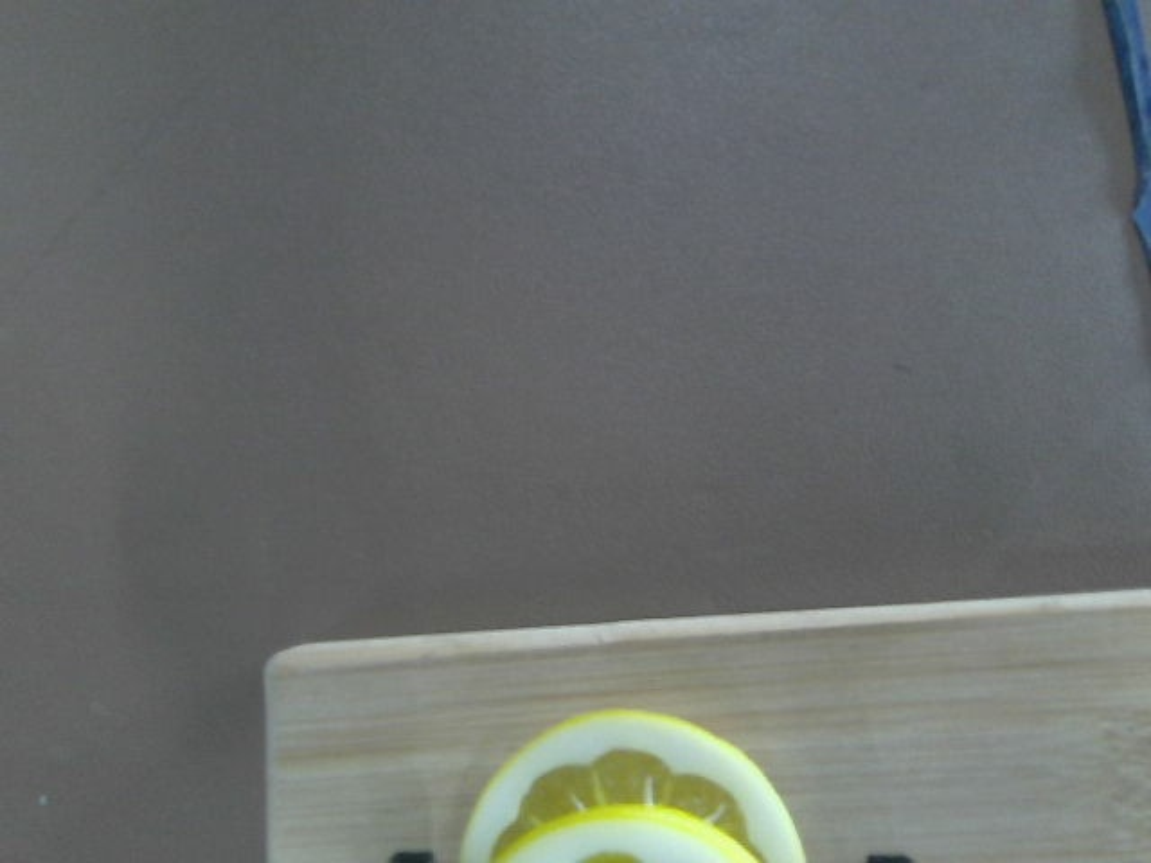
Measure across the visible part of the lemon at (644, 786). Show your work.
True size ≈ 4.8 cm
Opposite edges: (488, 786), (770, 786)
Size in the image = 770 - 488 = 282 px
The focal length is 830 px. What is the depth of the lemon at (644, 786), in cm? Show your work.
Distance = focal length × true size / size in the image = 830 × 4.8 / 282 = 14.1 cm
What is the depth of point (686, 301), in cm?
18.1
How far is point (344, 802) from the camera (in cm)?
15.7
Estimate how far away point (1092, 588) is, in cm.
16.7
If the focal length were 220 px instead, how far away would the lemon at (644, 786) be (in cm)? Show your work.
Distance = focal length × true size / size in the image = 220 × 4.8 / 282 = 3.7 cm
